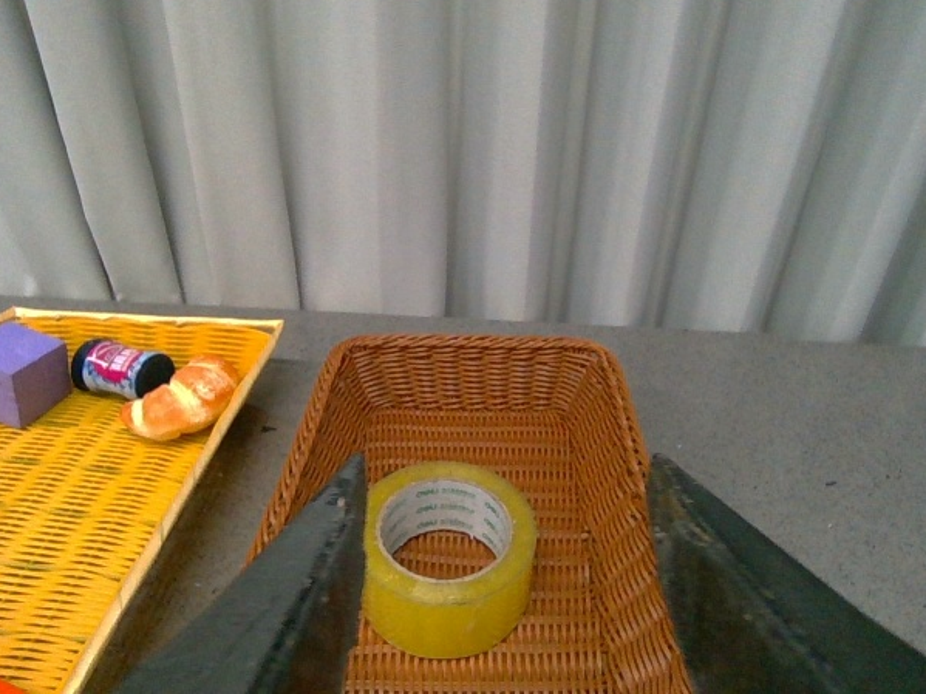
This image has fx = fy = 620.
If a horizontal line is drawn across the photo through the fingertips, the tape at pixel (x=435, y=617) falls below it.
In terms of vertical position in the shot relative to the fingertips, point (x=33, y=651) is further down.
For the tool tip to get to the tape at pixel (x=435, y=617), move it 1 in left, 9 in down and 5 in forward.
